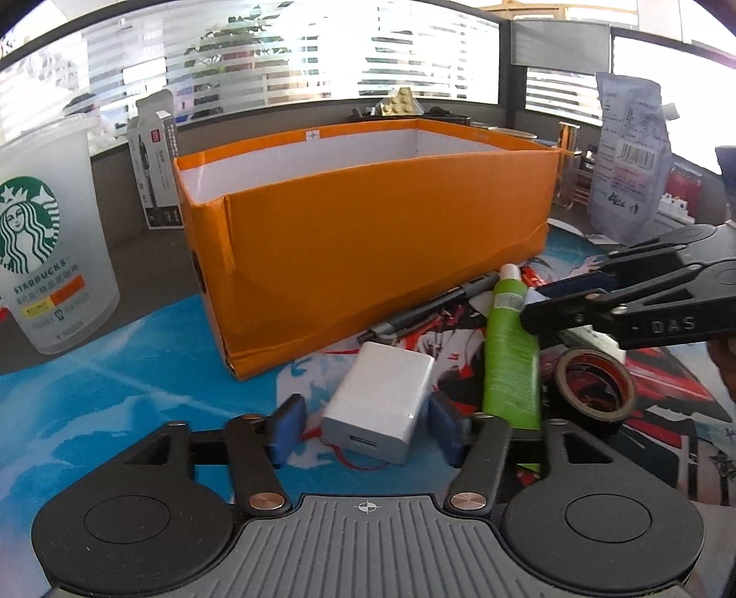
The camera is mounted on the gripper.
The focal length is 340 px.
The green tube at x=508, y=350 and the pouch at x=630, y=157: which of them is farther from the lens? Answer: The pouch
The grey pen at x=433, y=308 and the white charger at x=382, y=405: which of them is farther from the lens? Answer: The grey pen
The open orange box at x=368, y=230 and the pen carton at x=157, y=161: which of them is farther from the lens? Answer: The pen carton
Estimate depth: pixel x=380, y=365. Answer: 154 millimetres
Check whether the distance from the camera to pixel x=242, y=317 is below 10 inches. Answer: Yep
